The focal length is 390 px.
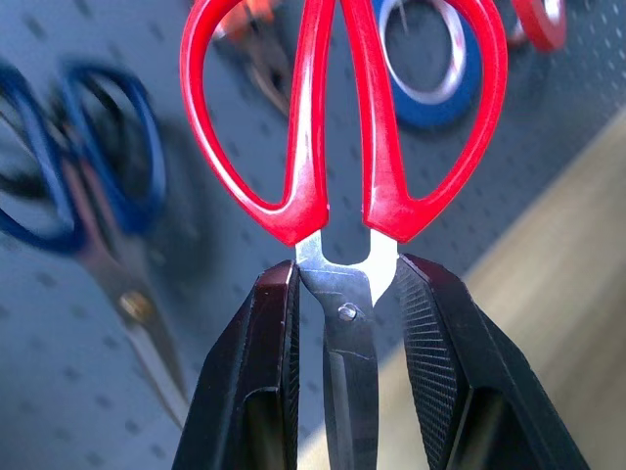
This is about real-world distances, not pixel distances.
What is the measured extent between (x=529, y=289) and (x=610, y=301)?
0.06m

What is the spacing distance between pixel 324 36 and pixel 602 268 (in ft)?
1.03

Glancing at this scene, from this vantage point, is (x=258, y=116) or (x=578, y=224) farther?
(x=578, y=224)

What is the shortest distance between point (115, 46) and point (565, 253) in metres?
0.36

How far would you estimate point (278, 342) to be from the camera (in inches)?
2.70

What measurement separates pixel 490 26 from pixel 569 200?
336 millimetres

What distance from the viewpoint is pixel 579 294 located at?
29.2 centimetres

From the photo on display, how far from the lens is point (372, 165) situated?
96 millimetres

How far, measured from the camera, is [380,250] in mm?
98

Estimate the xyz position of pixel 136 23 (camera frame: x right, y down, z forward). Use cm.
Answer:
(-7.8, -9.6, 17.2)

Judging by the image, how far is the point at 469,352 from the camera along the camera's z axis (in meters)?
0.07

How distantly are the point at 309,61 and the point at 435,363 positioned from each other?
0.247ft

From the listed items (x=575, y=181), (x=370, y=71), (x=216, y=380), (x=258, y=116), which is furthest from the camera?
(x=575, y=181)

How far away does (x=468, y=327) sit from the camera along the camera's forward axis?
69 mm

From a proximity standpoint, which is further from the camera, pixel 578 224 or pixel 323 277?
pixel 578 224

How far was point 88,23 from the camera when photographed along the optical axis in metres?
0.17

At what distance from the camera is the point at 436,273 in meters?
0.08

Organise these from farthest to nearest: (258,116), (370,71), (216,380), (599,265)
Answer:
1. (599,265)
2. (258,116)
3. (370,71)
4. (216,380)

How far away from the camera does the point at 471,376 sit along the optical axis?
6.1cm

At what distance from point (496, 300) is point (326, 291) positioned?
0.895 ft

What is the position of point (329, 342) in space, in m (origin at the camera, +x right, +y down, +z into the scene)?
(0.005, 0.027, 0.098)

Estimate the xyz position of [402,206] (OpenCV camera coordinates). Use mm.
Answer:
(23, -7, 96)

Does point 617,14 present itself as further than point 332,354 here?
Yes
